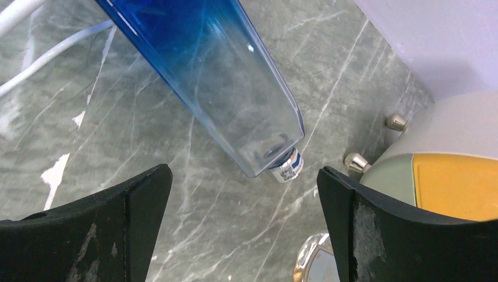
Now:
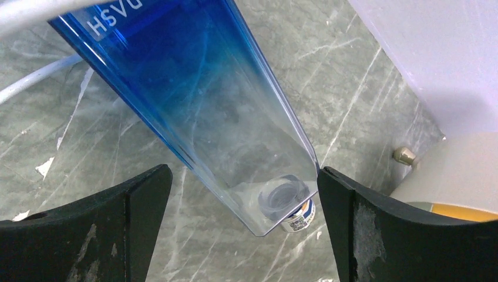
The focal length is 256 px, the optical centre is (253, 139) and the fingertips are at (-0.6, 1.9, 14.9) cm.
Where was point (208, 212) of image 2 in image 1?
[213, 165]
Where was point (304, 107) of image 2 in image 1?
[295, 75]
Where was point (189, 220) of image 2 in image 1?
[197, 170]
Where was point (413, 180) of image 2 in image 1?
[403, 140]
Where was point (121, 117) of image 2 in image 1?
[135, 79]
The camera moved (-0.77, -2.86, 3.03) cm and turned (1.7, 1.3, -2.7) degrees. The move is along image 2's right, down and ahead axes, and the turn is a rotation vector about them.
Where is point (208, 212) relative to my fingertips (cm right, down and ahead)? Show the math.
Same point in image 1: (213, 165)
Lens distortion: small
Corrected for the turn = (213, 165) rotated by (-1.7, -1.3, 2.7) degrees = (206, 171)
Disparity in y = 171 - 212 = -41 px
Pixels from centre = 171 - 139 = 32 px
Depth = (focal length × move down - pixels from centre × move ahead) / disparity = (256 × (-2.86) - 32 × 3.03) / (-41) = (-732.16 - 96.96) / (-41) = -829.12 / (-41) = 20.2 cm
Right of the camera = (x - centre x) × depth / focal length = (208 - 253) × 20.2 / 256 = -3.6 cm
Down from the camera = (y - centre y) × depth / focal length = (212 - 139) × 20.2 / 256 = 5.8 cm
Offset = (right, down, depth) - fingertips = (-3.6, 5.8, 20.2) - (-0.6, 1.9, 14.9) = (-3.0, 3.9, 5.3) cm
Between the fingers? no
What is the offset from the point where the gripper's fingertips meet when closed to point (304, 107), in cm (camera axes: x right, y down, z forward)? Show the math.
Same point in image 1: (295, 75)
Lens distortion: small
Corrected for the turn = (295, 75) rotated by (-1.7, -1.3, 2.7) degrees = (292, 85)
Disparity in y = 85 - 107 = -22 px
Pixels from centre = 85 - 139 = -54 px
Depth = (focal length × move down - pixels from centre × move ahead) / disparity = (256 × (-2.86) - (-54) × 3.03) / (-22) = (-732.16 - (-163.62)) / (-22) = -568.54 / (-22) = 25.8 cm
Right of the camera = (x - centre x) × depth / focal length = (304 - 253) × 25.8 / 256 = 5.1 cm
Down from the camera = (y - centre y) × depth / focal length = (107 - 139) × 25.8 / 256 = -3.2 cm
Offset = (right, down, depth) - fingertips = (5.1, -3.2, 25.8) - (-0.6, 1.9, 14.9) = (5.7, -5.1, 10.9) cm
Between the fingers? no
